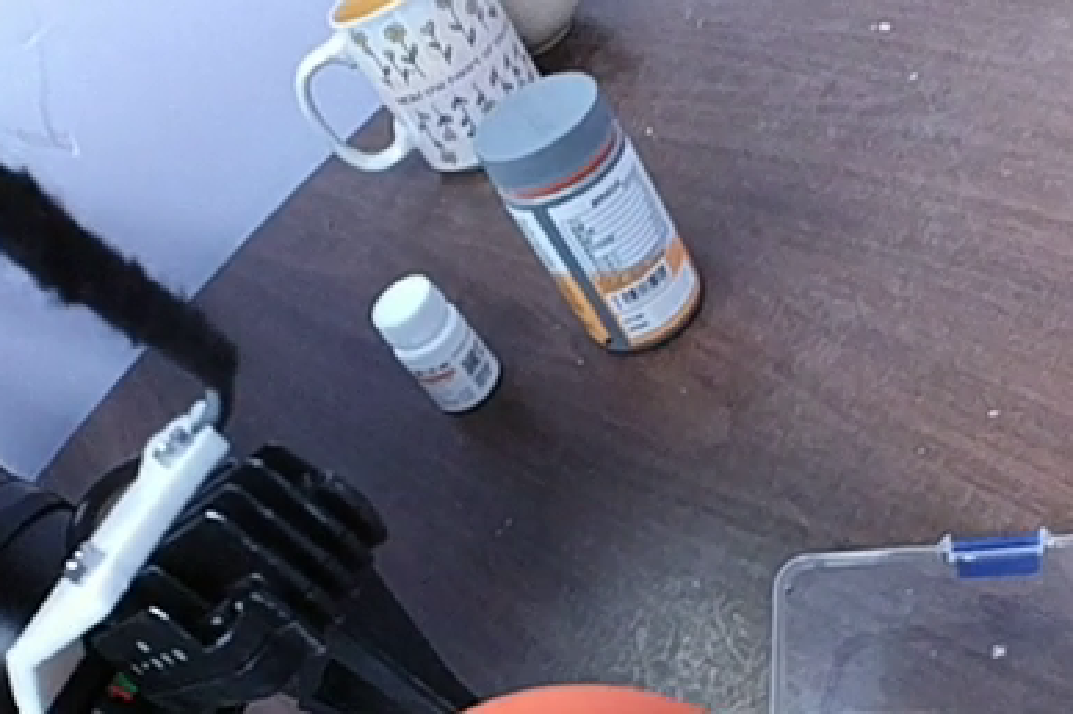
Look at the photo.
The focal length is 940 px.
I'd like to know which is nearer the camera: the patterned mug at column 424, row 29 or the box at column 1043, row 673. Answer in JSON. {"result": "box"}
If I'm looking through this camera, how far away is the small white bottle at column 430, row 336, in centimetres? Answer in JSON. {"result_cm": 38.6}
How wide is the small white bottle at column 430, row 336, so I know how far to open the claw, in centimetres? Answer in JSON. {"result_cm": 3.2}
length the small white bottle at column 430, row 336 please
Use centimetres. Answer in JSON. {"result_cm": 6.4}
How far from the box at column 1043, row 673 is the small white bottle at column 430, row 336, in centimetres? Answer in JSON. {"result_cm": 26.7}
